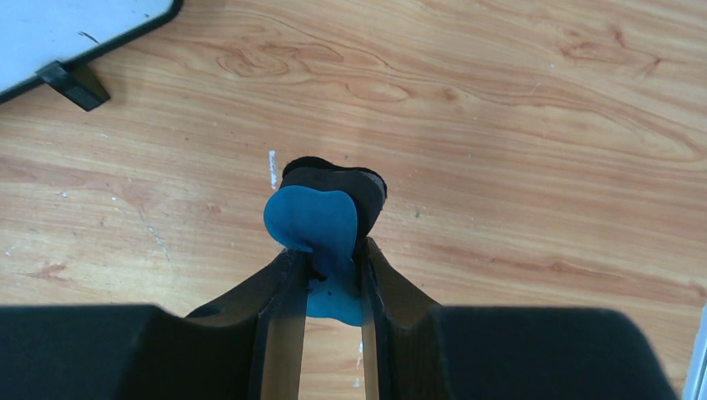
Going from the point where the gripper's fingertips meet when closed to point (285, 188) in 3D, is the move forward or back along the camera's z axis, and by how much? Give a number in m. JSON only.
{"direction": "back", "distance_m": 0.038}

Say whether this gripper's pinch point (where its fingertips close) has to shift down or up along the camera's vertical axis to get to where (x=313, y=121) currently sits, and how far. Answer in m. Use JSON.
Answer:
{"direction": "up", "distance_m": 0.072}

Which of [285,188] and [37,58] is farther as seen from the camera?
[37,58]

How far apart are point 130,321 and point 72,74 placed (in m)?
0.222

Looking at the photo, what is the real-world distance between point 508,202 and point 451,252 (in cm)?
5.9

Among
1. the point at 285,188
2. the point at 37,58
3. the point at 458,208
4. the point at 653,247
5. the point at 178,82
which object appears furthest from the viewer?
the point at 653,247

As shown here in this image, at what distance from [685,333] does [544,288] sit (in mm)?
144

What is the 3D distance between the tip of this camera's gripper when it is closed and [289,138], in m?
0.116

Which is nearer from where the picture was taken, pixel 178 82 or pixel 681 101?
pixel 178 82

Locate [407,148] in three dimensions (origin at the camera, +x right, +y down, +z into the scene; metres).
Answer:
(0.041, -0.035, 0.255)

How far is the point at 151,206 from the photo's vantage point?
0.235 m

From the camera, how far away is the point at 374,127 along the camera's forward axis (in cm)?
25.0

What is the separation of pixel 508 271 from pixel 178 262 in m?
0.241

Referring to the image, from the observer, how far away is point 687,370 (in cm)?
31.0

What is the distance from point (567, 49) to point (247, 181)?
25.3 centimetres

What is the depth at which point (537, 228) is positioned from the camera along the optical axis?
0.276m

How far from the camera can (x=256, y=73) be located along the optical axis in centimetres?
23.5

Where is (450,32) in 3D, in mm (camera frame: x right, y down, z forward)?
(71, -117, 251)

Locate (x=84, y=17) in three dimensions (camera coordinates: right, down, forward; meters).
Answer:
(-0.134, -0.092, 0.179)

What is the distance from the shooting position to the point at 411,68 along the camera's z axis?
24.9cm

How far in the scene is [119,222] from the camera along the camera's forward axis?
0.233 m

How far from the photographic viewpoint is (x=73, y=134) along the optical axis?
22.4cm

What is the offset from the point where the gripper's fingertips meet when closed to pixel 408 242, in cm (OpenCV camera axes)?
(4.9, 1.3, 11.3)

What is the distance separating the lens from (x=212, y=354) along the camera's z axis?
0.049 metres

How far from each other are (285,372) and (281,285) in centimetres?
2.1

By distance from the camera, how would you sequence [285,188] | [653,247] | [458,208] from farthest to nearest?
1. [653,247]
2. [458,208]
3. [285,188]
